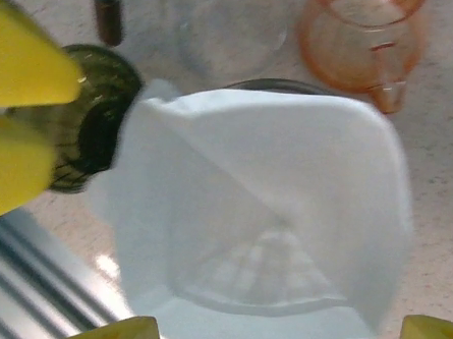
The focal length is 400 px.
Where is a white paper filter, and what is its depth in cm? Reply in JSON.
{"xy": [263, 205], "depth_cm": 20.2}
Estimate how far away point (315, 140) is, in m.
0.16
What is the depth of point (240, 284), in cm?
16.8
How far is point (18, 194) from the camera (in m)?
0.09
